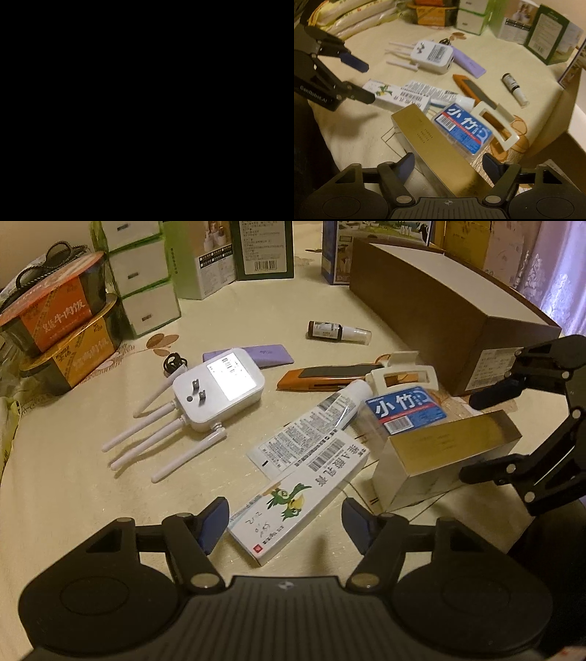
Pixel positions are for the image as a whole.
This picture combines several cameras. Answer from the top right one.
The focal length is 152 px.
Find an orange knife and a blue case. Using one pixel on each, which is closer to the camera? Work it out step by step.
Orange knife: at (469, 88), depth: about 28.2 cm
Blue case: at (463, 129), depth: about 20.9 cm
Compare the depths: 20.9 < 28.2
Closer to the camera: blue case
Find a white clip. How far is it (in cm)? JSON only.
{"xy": [495, 127], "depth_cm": 23.2}
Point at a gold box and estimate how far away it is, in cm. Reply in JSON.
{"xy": [432, 141], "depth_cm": 16.2}
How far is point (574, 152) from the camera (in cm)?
11.6
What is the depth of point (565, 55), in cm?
46.4
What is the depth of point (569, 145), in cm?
12.0
